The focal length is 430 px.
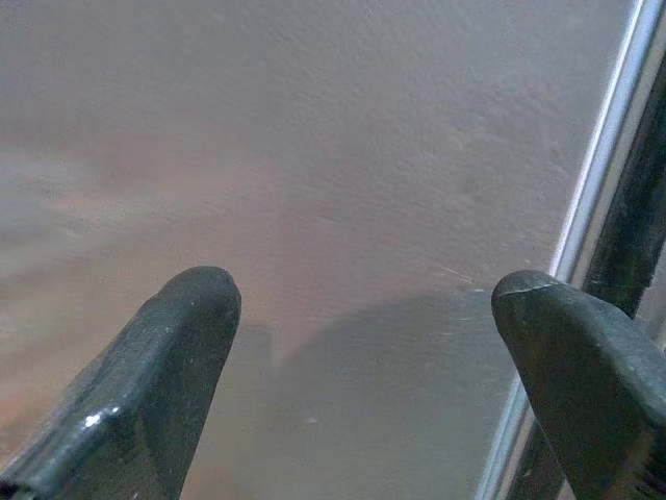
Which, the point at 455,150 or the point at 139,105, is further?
the point at 139,105

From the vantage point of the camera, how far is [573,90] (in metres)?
0.107

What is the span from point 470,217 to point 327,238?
50 millimetres

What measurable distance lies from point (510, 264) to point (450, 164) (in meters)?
0.035

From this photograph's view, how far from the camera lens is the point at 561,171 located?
11.4 centimetres

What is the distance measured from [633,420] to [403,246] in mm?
85

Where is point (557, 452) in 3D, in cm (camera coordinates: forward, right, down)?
(7.5, 4.0, 3.6)

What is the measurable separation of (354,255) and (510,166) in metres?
0.058

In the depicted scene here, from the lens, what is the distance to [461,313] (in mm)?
137

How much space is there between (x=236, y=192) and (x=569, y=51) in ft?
0.373

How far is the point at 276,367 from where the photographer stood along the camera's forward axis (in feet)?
0.577

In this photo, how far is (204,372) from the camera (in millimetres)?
79

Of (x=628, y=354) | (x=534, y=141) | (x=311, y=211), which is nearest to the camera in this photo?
(x=628, y=354)

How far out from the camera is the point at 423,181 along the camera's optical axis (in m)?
0.129

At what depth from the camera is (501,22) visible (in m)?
0.108

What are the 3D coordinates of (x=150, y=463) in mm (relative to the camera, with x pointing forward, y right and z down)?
(61, -26, 30)

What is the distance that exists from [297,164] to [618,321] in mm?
106

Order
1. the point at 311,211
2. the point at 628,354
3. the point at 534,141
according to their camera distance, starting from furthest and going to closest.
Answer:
the point at 311,211
the point at 534,141
the point at 628,354

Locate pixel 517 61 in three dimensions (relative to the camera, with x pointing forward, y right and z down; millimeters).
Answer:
(109, 48, -49)

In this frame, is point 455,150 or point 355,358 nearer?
point 455,150

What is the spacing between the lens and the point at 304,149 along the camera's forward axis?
0.144 meters

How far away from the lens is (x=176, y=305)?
7.4 centimetres
